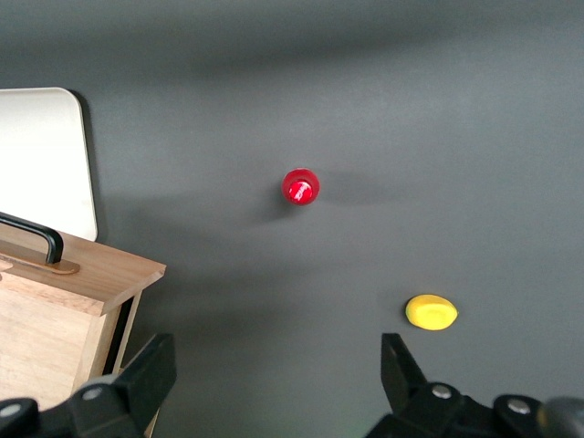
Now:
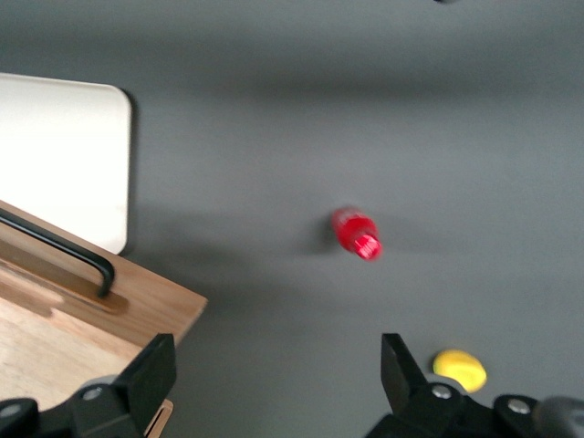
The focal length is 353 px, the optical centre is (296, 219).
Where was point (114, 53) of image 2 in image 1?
[58, 57]
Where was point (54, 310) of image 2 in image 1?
[2, 274]
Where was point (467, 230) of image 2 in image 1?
[417, 176]
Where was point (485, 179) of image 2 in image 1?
[426, 124]
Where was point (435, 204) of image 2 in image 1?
[382, 156]
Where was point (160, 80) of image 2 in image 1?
[104, 76]
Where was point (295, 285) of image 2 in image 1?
[261, 252]
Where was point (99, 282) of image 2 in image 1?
[48, 250]
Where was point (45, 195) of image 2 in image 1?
[15, 200]
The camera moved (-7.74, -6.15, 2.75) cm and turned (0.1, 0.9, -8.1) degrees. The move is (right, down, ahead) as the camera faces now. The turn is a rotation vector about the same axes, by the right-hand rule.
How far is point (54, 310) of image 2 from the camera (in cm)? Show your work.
In image 1: (2, 274)
Lens distortion: small
With the camera's turn undone = (2, 274) rotated by (-0.1, -0.9, 8.1) degrees = (-13, 232)
Shift in y = 232 − 310 = -78 px
Pixels from centre = 232 − 219 = 13 px
Depth = (focal length × move down − pixels from centre × move ahead) / shift = (353 × (-6.15) − 13 × 2.75) / (-78) = (-2170.95 − 35.75) / (-78) = -2206.7 / (-78) = 28.3 cm
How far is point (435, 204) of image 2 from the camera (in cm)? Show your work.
In image 1: (382, 156)
Lens distortion: small
With the camera's turn undone = (382, 156) rotated by (-0.1, -0.9, 8.1) degrees = (384, 169)
Shift in x = 384 − 435 = -51 px
Pixels from centre = 384 − 296 = 88 px
Depth = (focal length × move right − pixels from centre × move ahead) / shift = (353 × (-7.74) − 88 × 2.75) / (-51) = (-2732.22 − 242) / (-51) = -2974.22 / (-51) = 58.3 cm
